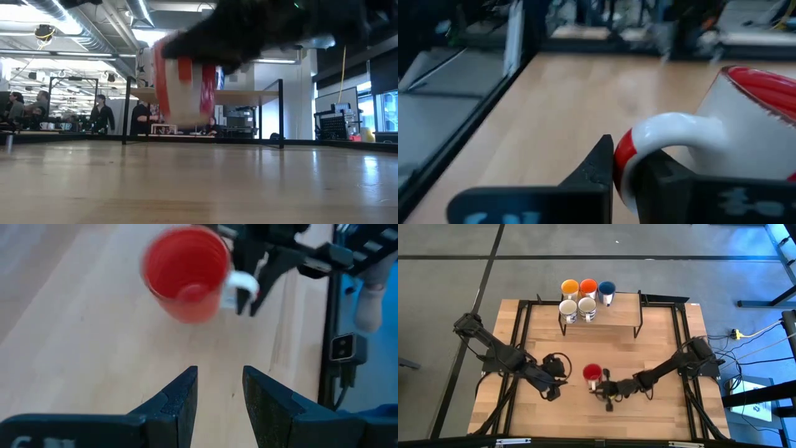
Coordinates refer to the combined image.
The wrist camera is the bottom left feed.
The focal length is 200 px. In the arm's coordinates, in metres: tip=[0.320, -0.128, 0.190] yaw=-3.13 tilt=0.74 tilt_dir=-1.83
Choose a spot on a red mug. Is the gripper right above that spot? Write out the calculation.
Red mug: pixel (186, 274)
Where the gripper would land: (175, 398)
Error right in the image ≈ -0.008 m, after correcting for the viewing angle (in raw pixels, the point is right of the landing spot)
Error up in the image ≈ 0.127 m
Image right, in the arm's axes = (cos(yaw), sin(yaw)) = (cos(-3.13), sin(-3.13)) = (-1.000, -0.012)
Image up, in the arm's axes = (-sin(yaw), cos(yaw)) = (0.012, -1.000)
Move = error right * image right + error up * image up = -0.008 * (-1.000, -0.012) + 0.127 * (0.012, -1.000) = (0.010, -0.127) m
New position = tip + move = (0.320, -0.128) + (0.010, -0.127) = (0.330, -0.255) m
Length of the move = sqrt(0.010^2 + (-0.127)^2) = 0.127 m
Lined up (within 0.02 m)? 0.127 >= 0.02, so no
